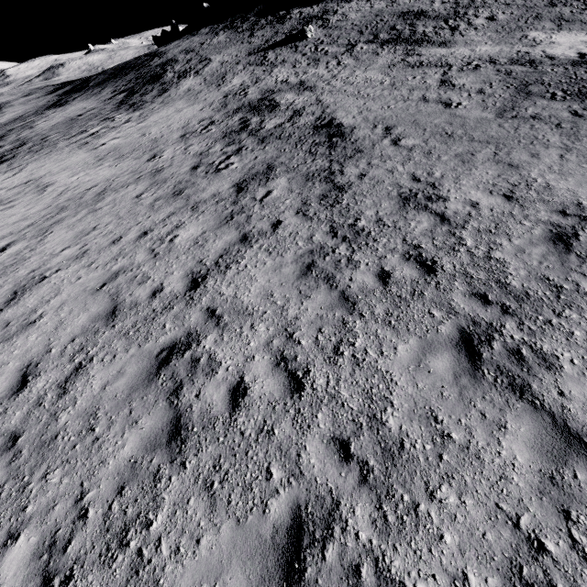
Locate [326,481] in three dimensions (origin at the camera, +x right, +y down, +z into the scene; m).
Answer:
(0.46, 2.58, 4.04)

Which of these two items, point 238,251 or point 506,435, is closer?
point 506,435

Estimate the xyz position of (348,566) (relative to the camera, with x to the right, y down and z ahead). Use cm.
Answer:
(63, 314, 338)

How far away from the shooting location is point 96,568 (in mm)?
3734

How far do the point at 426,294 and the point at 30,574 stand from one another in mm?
7605

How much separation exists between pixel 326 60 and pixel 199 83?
14.3m

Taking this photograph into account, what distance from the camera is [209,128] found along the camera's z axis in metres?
20.0

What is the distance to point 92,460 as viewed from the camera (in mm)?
4754

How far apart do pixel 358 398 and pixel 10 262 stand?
1277cm

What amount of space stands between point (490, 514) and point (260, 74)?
35601 mm

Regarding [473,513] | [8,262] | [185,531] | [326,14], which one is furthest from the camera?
[326,14]

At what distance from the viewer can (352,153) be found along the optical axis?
42.0 feet

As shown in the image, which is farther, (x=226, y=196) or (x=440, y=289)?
(x=226, y=196)

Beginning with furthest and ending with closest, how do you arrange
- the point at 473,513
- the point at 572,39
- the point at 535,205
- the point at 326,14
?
the point at 326,14 > the point at 572,39 > the point at 535,205 > the point at 473,513

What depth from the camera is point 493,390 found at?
4.58 meters

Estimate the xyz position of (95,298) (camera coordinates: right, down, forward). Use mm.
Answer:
(-5398, 138, 8016)

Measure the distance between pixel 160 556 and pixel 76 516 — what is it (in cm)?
150

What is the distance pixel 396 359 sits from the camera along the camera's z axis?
523 cm

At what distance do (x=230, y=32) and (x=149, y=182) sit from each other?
48994 millimetres

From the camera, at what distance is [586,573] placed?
10.1ft

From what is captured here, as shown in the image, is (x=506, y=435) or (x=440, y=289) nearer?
(x=506, y=435)

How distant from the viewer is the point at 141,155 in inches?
715

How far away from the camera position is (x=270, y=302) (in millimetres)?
6828
